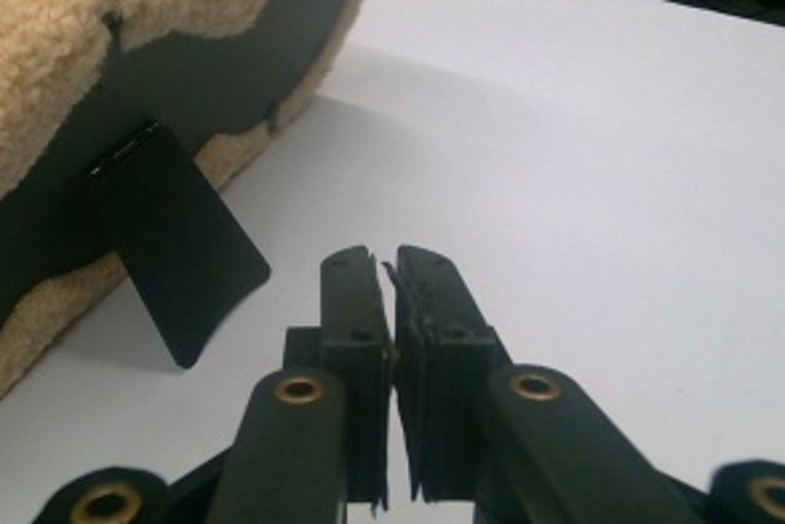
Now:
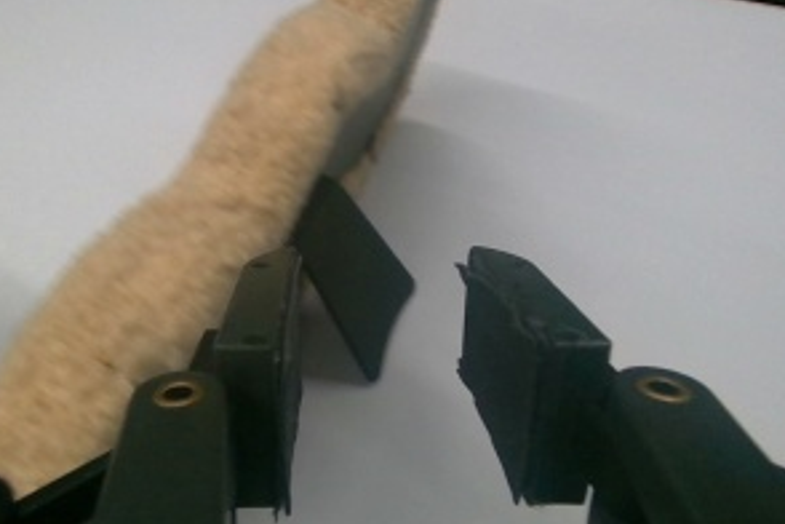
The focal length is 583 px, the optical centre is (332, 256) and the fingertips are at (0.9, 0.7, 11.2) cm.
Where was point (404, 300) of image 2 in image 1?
[253, 287]
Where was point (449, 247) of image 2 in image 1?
[323, 234]
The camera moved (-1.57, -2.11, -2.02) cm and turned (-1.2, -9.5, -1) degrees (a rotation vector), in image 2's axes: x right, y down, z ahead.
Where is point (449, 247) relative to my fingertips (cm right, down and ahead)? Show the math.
Same point in image 1: (323, 234)
Lens distortion: small
With the camera's turn undone = (323, 234) rotated by (1.2, 9.5, 1) degrees = (421, 222)
Disparity in x = 421 - 449 = -28 px
Pixels from centre = 421 - 332 = 89 px
Depth = (focal length * move right - pixels from centre * move ahead) / disparity = (583 * (-1.57) - 89 * (-2.02)) / (-28) = (-915.31 - (-179.78)) / (-28) = -735.53 / (-28) = 26.3 cm
Right of the camera = (x - centre x) * depth / focal length = (449 - 332) * 26.3 / 583 = 5.3 cm
Down from the camera = (y - centre y) * depth / focal length = (247 - 256) * 26.3 / 583 = -0.4 cm
From the fingertips = (right, down, depth) - fingertips = (5.3, -0.4, 26.3) - (0.9, 0.7, 11.2) = (4.4, -1.1, 15.1) cm
If I closed now, would that point be between the fingertips? no
